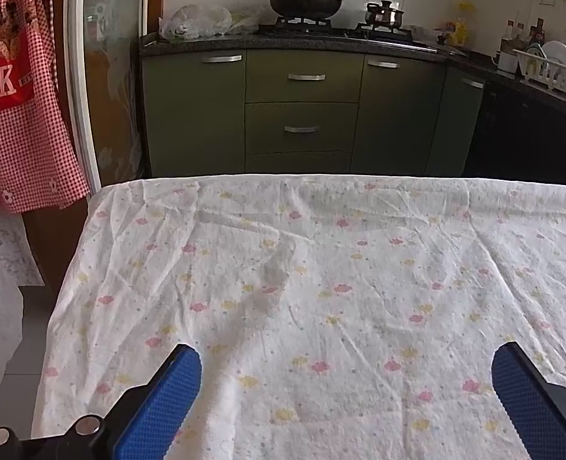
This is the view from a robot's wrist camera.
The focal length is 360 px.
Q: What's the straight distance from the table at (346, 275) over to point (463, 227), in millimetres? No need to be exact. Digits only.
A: 138
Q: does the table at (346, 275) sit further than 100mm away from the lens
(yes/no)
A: yes
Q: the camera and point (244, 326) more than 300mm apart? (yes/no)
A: no
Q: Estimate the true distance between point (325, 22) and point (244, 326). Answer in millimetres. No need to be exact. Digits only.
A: 1565
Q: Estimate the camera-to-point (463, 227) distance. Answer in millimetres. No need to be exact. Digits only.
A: 305
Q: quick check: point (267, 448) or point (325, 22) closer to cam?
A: point (267, 448)
